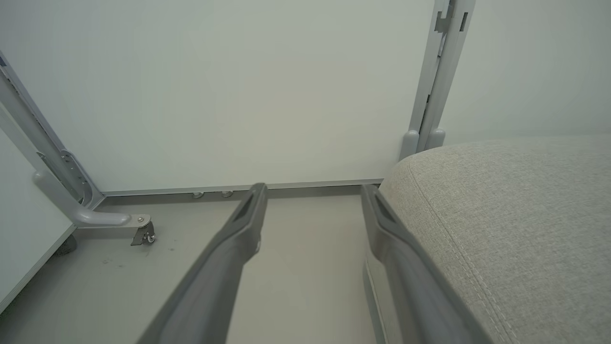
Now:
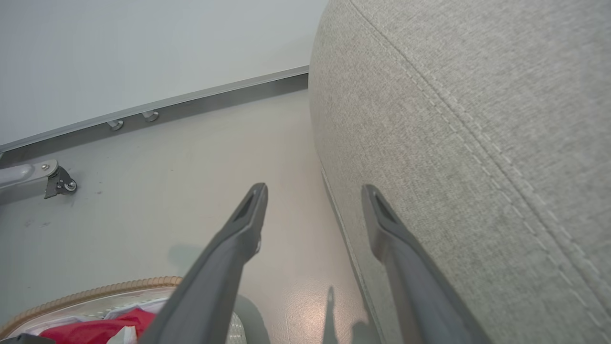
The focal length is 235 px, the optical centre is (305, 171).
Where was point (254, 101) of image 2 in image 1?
[311, 197]
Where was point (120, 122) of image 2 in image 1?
[202, 193]
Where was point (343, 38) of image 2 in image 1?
[406, 202]
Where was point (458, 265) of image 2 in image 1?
out of view
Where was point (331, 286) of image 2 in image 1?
out of view
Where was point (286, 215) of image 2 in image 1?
[328, 310]
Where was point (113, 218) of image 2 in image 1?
[179, 275]
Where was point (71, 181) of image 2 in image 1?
[153, 234]
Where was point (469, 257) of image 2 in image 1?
out of view
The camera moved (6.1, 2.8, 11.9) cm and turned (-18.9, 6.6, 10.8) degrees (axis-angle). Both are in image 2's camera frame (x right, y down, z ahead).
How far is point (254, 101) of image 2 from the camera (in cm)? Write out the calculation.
Same point in image 1: (311, 197)
Lens distortion: small
Corrected for the turn = (311, 197) rotated by (18.9, -6.6, -10.8) degrees = (281, 120)
Disparity in x = 281 − 254 = 27 px
Pixels from centre = 281 − 305 = -24 px
Depth = (focal length × move right − pixels from centre × move ahead) ÷ disparity = (235 × 6.1 − (-24) × 11.9) ÷ 27 = (1433.5 − (-285.6)) ÷ 27 = 1719.1 ÷ 27 = 63.7 cm
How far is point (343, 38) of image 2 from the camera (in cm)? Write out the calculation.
Same point in image 1: (406, 202)
Lens distortion: small
Corrected for the turn = (406, 202) rotated by (18.9, -6.6, -10.8) degrees = (374, 108)
Disparity in y = 108 − 38 = 70 px
Pixels from centre = 108 − 171 = -63 px
Depth = (focal length × move down − pixels from centre × move ahead) ÷ disparity = (235 × 2.8 − (-63) × 11.9) ÷ 70 = (658 − (-749.7)) ÷ 70 = 1407.7 ÷ 70 = 20.1 cm
